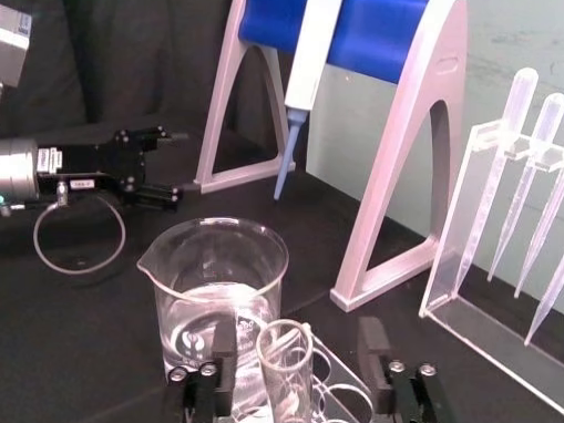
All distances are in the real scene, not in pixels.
Distance of the spot at pixel (9, 14) relative to the spot at pixel (34, 204)?

0.184 meters

What is the distance between the camera and the spot at pixel (9, 14)?

0.294 meters

is the spot at pixel (253, 163) closer than 1 meter to the camera

Yes

Which is the more faraway one, the spot at pixel (500, 285) or the spot at pixel (225, 156)?

The spot at pixel (225, 156)

More than 0.2 meters between the camera and the spot at pixel (34, 204)?

Yes

Is the spot at pixel (248, 191) nearer than 0.27 meters to the camera or not?

No

how far the spot at pixel (225, 156) from the spot at pixel (500, 285)

0.440 meters

If I drew a straight line from the spot at pixel (248, 191) to the spot at pixel (260, 90), how long would it be?

0.434 meters

